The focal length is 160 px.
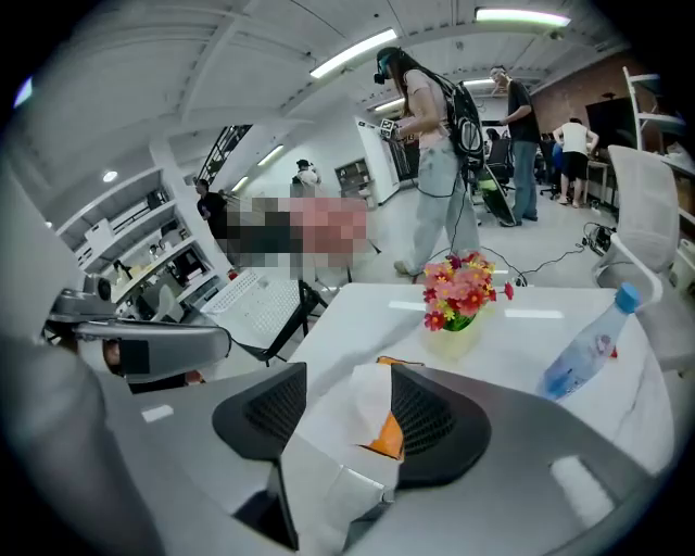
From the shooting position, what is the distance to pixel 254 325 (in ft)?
1.585

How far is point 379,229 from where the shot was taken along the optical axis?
2.428 m

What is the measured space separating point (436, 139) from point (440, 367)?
1.046m

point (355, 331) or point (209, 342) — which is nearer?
point (209, 342)

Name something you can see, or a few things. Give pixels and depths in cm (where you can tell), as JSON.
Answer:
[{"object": "flowers", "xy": [466, 290], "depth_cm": 20.5}, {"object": "tissue pack", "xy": [388, 434]}]

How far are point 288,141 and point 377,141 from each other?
256.9 centimetres

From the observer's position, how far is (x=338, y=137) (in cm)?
327.6

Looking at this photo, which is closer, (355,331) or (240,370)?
(355,331)

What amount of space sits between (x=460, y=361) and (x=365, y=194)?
401.4 cm

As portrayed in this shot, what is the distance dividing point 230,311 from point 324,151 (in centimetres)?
477.3

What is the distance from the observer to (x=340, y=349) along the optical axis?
41.3 cm

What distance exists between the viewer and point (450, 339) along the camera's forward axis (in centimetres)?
27.0

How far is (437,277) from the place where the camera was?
248 mm

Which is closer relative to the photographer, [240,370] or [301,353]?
[301,353]

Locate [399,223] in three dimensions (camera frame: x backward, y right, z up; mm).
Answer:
(-2393, 800, 918)

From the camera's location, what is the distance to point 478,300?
20.1cm

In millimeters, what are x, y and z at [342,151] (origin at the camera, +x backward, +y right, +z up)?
(-3461, -118, 3275)

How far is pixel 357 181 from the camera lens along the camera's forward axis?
3770mm
